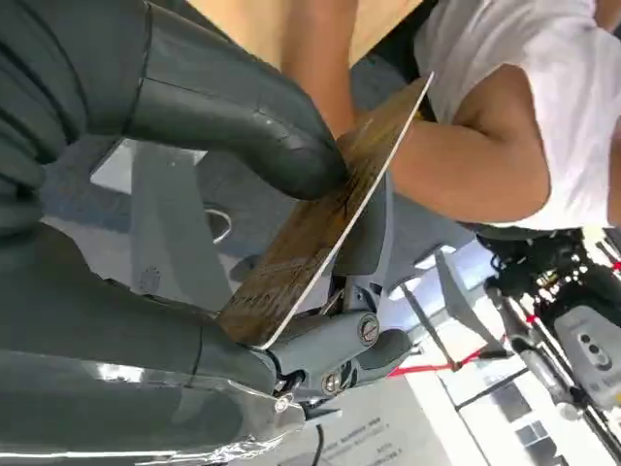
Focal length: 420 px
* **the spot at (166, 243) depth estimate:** 1188mm
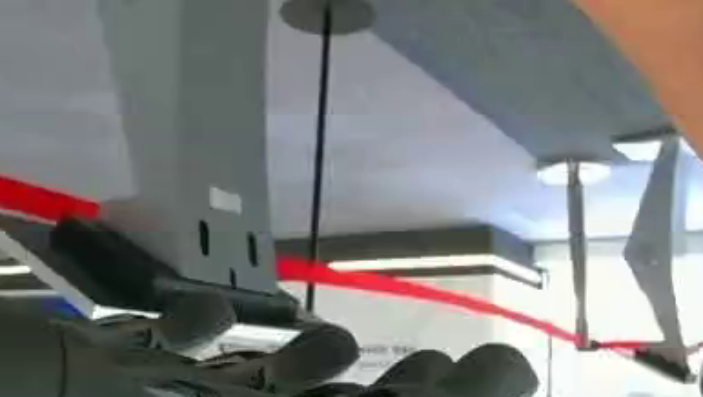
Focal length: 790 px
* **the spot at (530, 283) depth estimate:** 5017mm
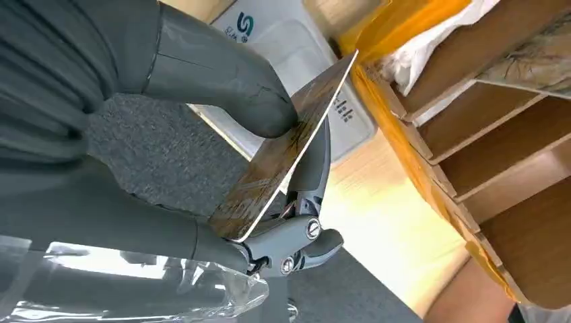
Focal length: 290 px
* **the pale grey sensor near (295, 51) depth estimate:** 184mm
